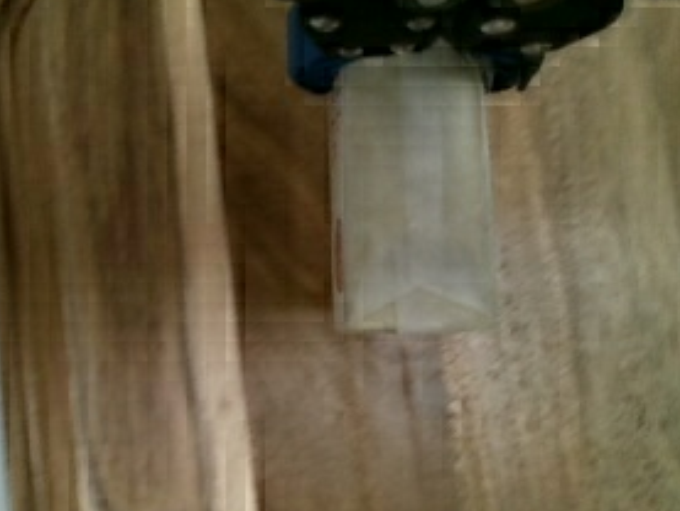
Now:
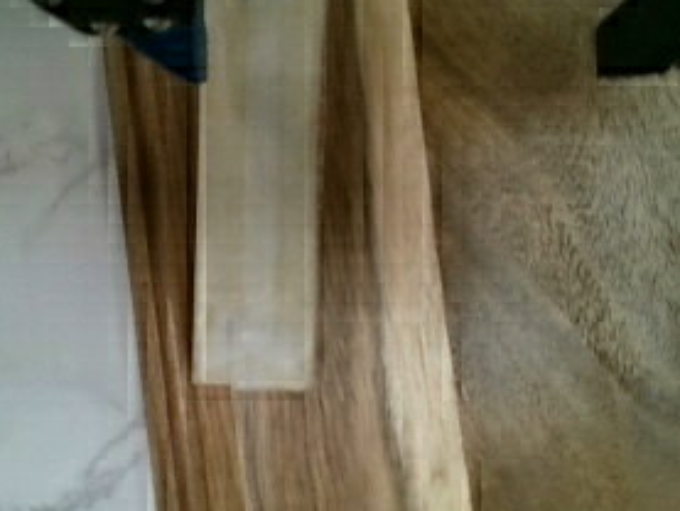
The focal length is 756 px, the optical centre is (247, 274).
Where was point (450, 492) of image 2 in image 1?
[232, 419]
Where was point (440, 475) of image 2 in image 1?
[226, 406]
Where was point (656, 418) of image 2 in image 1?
[381, 359]
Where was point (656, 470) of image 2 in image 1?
[382, 398]
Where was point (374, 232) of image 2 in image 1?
[178, 222]
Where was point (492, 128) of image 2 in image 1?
[264, 146]
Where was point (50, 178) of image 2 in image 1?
out of view
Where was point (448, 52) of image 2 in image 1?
[232, 90]
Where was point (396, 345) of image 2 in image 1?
[194, 307]
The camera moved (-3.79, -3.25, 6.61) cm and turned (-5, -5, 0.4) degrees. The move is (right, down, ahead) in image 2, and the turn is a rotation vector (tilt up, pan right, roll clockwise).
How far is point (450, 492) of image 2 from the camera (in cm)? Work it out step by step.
In image 1: (232, 419)
Lens distortion: small
Without the rotation = (232, 419) rotated by (5, 5, -0.4) degrees = (299, 352)
Shift in x = 299 - 450 = -151 px
Pixels from centre = 299 - 247 = 52 px
Depth = (focal length * move right - pixels from centre * move ahead) / shift = (756 * (-3.79) - 52 * 6.61) / (-151) = (-2865.24 - 343.72) / (-151) = -3208.96 / (-151) = 21.3 cm
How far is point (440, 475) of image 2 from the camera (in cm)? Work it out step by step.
In image 1: (226, 406)
Lens distortion: small
Without the rotation = (226, 406) rotated by (5, 5, -0.4) degrees = (293, 339)
Shift in x = 293 - 440 = -147 px
Pixels from centre = 293 - 247 = 46 px
Depth = (focal length * move right - pixels from centre * move ahead) / shift = (756 * (-3.79) - 46 * 6.61) / (-147) = (-2865.24 - 304.06) / (-147) = -3169.3 / (-147) = 21.6 cm
